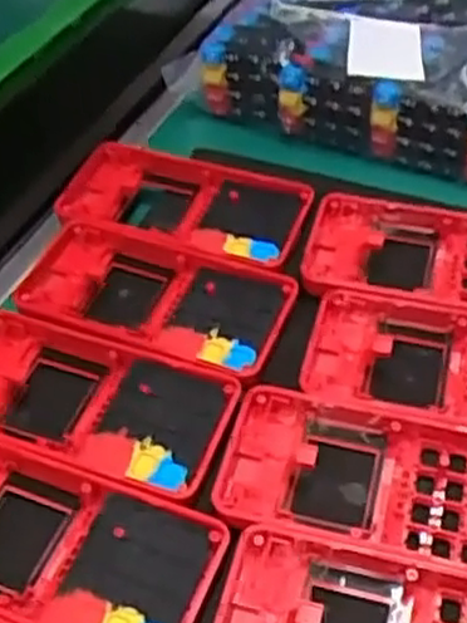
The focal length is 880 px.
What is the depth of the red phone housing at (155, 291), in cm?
41.1
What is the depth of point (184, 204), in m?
0.44
